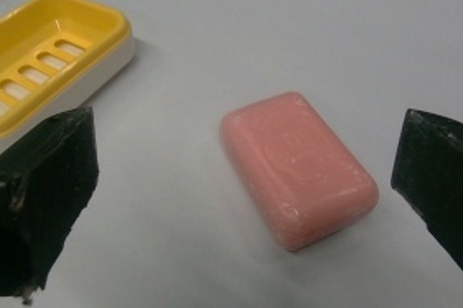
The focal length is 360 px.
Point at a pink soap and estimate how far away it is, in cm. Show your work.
Location: (299, 165)
Edge pixels: (261, 101), (337, 231)
Apparent size = sqrt((337 - 261)^2 + (231 - 101)^2) = 151 px
True size: about 7.8 cm
Depth = focal length * true size / apparent size = 360 * 7.8 / 151 = 18.6 cm
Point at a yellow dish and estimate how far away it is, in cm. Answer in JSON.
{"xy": [20, 65], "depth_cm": 26.2}
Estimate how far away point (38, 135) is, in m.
0.077
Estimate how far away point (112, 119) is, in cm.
24.0
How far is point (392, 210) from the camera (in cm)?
18.9
